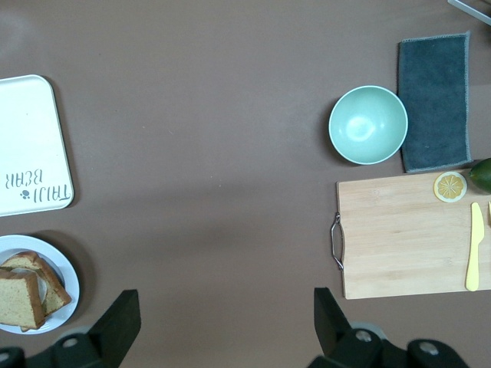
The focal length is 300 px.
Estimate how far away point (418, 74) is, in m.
0.536
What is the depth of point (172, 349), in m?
0.632
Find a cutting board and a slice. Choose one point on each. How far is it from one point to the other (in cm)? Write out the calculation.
Cutting board: pixel (408, 238), depth ≈ 56.5 cm
Slice: pixel (21, 310), depth ≈ 55.7 cm
Gap in the image plane ≈ 75.0 cm
Depth gap = 56.5 − 55.7 = 0.8 cm
Straight-line distance = √(gap in the image plane² + depth gap²) = √(75.0² + 0.8²) = 75.0 cm
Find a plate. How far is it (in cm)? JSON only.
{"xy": [12, 244], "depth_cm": 59.6}
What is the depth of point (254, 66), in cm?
55.4
